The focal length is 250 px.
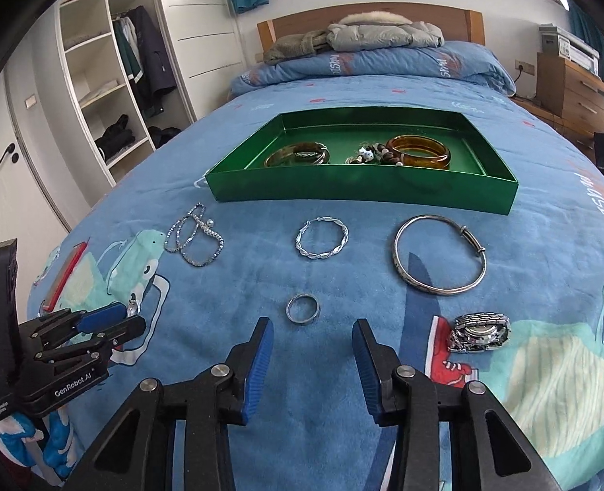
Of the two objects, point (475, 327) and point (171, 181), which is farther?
point (171, 181)

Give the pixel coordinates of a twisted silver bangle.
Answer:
[321,238]

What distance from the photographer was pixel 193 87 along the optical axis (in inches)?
47.45

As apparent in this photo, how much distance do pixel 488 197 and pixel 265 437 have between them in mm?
231

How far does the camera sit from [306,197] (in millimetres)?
222

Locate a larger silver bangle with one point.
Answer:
(441, 254)

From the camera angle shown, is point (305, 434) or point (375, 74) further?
point (375, 74)

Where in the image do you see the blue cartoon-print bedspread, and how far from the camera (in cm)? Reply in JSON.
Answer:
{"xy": [347, 458], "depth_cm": 8.1}

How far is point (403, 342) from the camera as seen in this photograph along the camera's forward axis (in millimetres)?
116

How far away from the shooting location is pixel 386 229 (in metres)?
0.175

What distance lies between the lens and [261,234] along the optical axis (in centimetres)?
20.5

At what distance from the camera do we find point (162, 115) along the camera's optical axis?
131.3cm

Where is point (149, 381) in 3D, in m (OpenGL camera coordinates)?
(-0.054, -0.046, -0.064)

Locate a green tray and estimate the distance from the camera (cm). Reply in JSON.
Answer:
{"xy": [363, 188], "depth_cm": 19.7}

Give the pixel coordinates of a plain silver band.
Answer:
[302,308]

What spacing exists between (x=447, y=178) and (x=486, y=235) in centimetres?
5.4

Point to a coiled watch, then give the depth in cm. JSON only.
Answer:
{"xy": [479, 332], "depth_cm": 10.0}

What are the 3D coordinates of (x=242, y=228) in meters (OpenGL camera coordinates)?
(-0.054, 0.016, -0.218)

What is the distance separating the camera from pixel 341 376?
0.112 metres

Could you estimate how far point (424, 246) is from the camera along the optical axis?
156mm

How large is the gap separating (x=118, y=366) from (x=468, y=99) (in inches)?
36.31

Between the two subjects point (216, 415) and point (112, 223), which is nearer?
point (216, 415)

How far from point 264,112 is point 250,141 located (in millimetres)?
326
